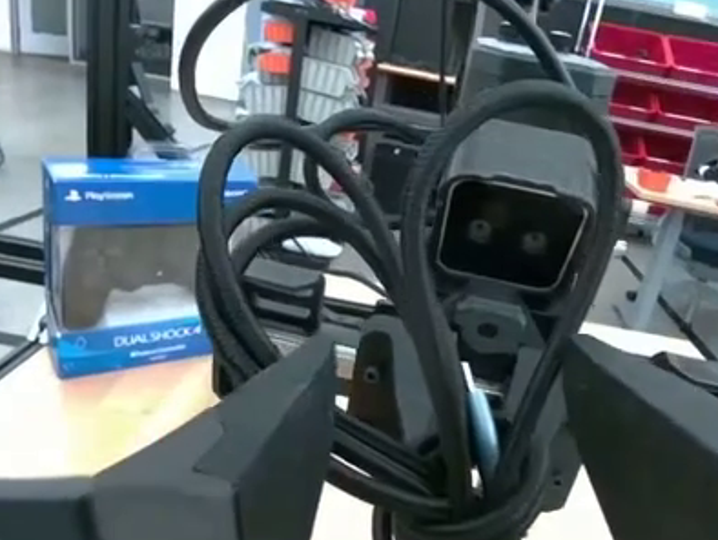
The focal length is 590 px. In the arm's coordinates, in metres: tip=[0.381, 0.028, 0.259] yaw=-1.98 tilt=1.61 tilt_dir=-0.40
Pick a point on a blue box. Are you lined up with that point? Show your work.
Blue box: at (119, 201)
Going straight down, the gripper lands at: (418, 486)
Offset right in the image ≈ -0.221 m
Offset up in the image ≈ 0.367 m
Image right, in the arm's axes = (cos(yaw), sin(yaw)) = (cos(-1.98), sin(-1.98)) = (-0.398, -0.917)
Image up, in the arm's axes = (-sin(yaw), cos(yaw)) = (0.917, -0.398)
Move = offset right × image right + offset up × image up = -0.221 × (-0.398, -0.917) + 0.367 × (0.917, -0.398) = (0.424, 0.057) m
Goal = tip + move = (0.381, 0.028) + (0.424, 0.057) = (0.805, 0.085) m
Distance to move = √(0.424² + 0.057²) = 0.428 m
Lined up (within 0.02 m)? 0.428 ≥ 0.02, so no
